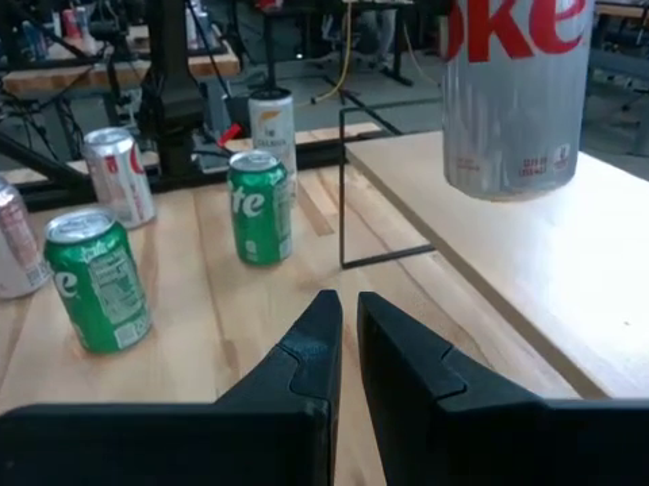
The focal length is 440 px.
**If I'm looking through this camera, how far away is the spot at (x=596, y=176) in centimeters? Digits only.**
35.9

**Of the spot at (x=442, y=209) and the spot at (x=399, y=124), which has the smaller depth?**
spot at (x=442, y=209)

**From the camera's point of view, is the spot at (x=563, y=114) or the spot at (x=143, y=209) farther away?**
spot at (x=143, y=209)

